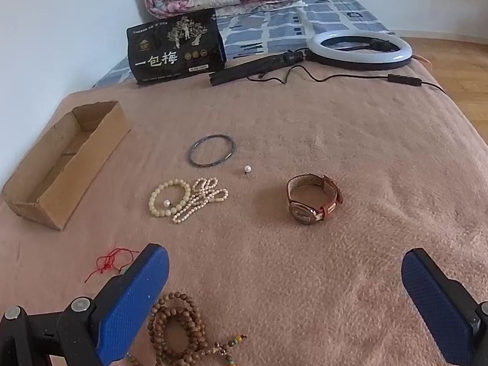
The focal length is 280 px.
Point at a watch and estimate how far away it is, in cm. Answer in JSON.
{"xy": [313, 197], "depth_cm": 32.0}
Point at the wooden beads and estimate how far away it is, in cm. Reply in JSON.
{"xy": [177, 331], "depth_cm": 21.8}
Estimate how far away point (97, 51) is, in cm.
80.1
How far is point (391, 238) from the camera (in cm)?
26.6
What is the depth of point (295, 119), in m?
0.44
